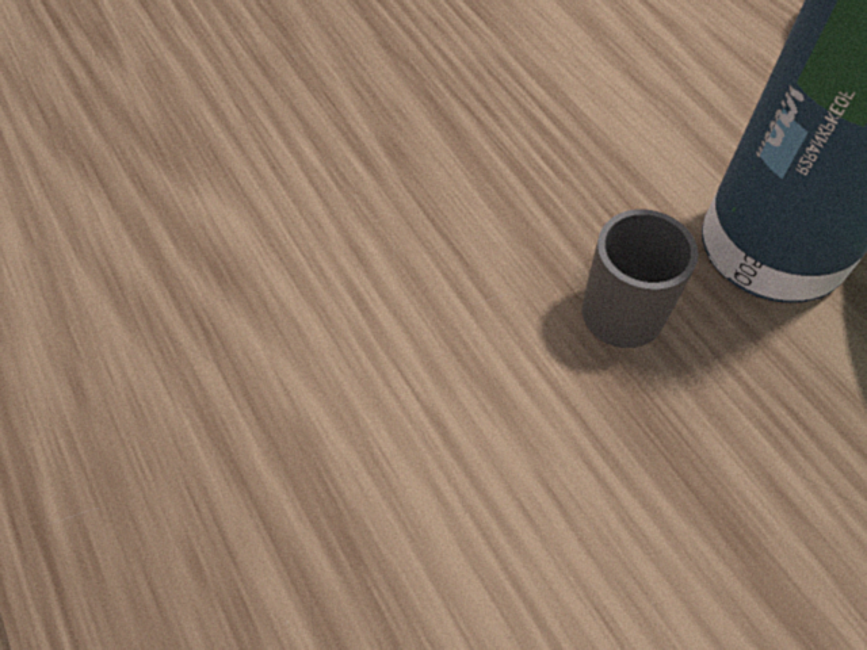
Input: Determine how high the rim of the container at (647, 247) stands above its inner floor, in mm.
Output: 32 millimeters
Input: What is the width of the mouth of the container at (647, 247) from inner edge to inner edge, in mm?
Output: 27 millimeters
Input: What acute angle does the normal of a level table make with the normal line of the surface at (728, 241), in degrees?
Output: 90 deg
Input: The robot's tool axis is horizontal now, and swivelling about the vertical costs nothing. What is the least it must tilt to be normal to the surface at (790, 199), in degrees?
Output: 0 deg
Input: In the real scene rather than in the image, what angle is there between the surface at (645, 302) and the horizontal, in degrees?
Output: 89 deg
